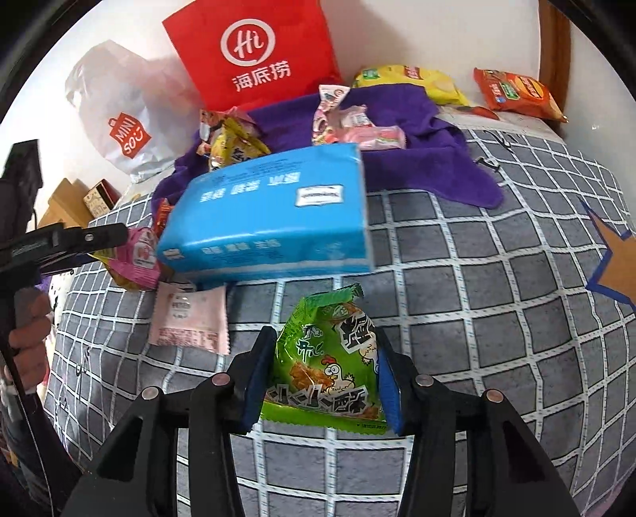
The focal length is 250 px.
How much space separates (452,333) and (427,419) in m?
0.091

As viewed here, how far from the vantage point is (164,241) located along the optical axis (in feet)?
0.509

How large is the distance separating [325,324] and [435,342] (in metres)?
0.080

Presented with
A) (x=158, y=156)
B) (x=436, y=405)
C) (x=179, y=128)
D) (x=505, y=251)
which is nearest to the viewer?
(x=436, y=405)

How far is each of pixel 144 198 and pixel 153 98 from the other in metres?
0.178

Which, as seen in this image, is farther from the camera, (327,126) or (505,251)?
(327,126)

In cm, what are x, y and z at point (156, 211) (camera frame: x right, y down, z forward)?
(-19.7, -7.0, 23.7)

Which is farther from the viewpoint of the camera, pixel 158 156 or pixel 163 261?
pixel 158 156

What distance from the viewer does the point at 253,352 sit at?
0.093m

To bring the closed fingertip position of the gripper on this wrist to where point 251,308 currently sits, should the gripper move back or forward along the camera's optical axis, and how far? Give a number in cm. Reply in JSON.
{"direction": "forward", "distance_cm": 4.4}

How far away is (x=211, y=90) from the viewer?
0.293 metres

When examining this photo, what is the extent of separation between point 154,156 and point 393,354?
19.93 inches

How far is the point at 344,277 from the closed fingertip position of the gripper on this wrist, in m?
0.053

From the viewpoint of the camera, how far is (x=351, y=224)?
0.406ft

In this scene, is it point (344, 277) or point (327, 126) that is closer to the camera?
point (344, 277)

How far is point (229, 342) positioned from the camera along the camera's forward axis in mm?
162

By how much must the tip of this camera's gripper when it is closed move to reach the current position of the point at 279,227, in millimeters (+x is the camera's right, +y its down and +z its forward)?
(-25, -60, 3)

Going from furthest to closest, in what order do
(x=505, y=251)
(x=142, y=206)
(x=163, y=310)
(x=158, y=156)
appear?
(x=158, y=156) → (x=142, y=206) → (x=163, y=310) → (x=505, y=251)

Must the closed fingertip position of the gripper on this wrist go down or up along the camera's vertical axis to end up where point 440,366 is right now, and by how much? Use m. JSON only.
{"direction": "down", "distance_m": 0.019}

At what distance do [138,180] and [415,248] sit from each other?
54.7cm

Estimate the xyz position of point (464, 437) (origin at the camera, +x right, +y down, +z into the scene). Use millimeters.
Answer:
(78, 92, 94)

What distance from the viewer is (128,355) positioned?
0.561 feet

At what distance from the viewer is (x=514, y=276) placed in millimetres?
135

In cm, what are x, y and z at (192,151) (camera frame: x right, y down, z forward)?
(-19.5, -17.7, 29.7)

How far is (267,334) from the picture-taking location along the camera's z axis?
10.7 cm

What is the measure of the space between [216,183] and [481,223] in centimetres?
21.1

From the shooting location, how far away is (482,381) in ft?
0.358
